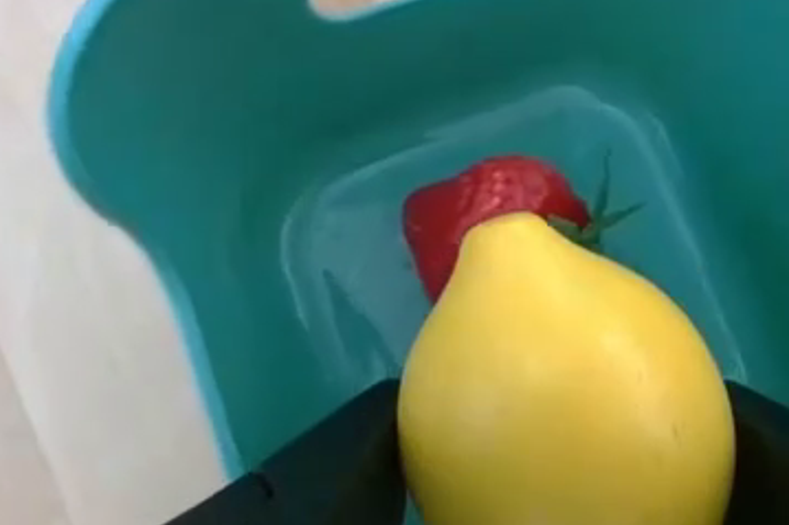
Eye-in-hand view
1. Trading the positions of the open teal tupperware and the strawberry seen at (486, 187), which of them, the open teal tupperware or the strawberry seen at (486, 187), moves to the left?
The strawberry.
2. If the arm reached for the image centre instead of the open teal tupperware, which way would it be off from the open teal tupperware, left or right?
Right.
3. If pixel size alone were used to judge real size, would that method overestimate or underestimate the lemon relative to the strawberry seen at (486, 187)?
Overestimate.
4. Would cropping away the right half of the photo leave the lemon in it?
No.
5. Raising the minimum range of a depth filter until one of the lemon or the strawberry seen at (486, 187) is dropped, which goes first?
The lemon.
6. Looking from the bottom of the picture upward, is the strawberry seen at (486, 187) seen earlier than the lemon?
No.
